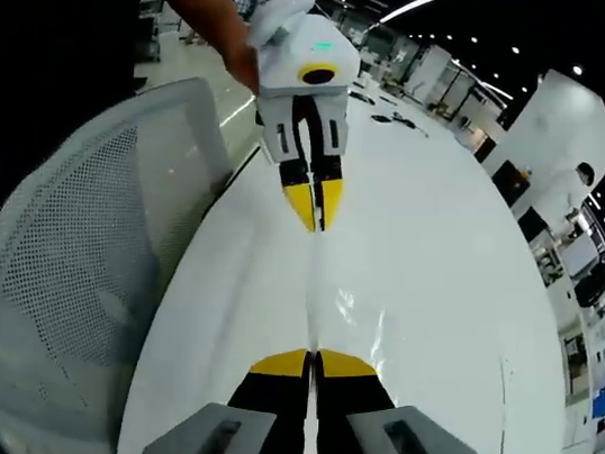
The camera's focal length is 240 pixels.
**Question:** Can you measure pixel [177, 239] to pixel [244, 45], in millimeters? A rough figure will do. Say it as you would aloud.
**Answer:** two hundred thirty-seven millimetres

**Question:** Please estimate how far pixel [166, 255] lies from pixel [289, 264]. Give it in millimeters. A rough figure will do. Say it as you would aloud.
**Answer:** one hundred fifty-four millimetres

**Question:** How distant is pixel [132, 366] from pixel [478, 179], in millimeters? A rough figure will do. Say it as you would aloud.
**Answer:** one thousand three hundred sixty-nine millimetres

